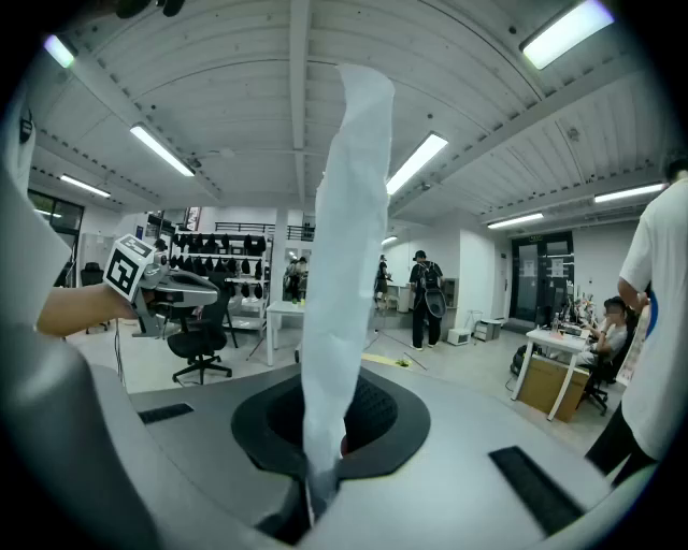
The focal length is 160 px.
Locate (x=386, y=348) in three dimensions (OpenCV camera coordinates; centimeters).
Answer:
(76.6, 122.0, 260.0)

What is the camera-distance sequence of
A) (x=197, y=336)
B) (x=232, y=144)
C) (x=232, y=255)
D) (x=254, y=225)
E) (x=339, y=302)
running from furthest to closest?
(x=254, y=225) > (x=232, y=255) > (x=232, y=144) > (x=197, y=336) > (x=339, y=302)

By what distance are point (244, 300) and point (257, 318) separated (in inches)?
22.74

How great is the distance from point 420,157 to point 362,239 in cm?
189.0

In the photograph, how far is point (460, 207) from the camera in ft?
9.505

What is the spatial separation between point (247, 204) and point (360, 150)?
3861 millimetres

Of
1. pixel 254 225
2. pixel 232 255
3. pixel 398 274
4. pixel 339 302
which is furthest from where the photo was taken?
pixel 254 225

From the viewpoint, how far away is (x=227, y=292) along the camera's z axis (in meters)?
1.480

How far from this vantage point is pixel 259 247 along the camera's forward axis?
2.617 metres

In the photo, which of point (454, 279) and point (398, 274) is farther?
point (398, 274)

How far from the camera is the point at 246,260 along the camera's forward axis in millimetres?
2556

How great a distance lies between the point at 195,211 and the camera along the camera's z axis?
6.570 meters

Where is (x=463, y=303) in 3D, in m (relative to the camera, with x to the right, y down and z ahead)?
(2.583, 0.554, 2.952)

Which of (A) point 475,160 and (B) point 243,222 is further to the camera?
(B) point 243,222

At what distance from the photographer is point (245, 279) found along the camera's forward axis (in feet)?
8.484

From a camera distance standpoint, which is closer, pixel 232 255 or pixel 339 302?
pixel 339 302

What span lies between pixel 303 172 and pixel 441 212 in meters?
3.075

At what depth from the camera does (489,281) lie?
124.60 inches

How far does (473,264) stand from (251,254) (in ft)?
14.855

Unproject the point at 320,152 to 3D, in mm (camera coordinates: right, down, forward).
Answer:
(-253, -1535, 1697)

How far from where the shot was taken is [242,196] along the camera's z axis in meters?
2.978

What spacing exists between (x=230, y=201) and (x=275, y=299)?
92.97 inches

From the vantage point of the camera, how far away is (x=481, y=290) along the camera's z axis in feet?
10.107
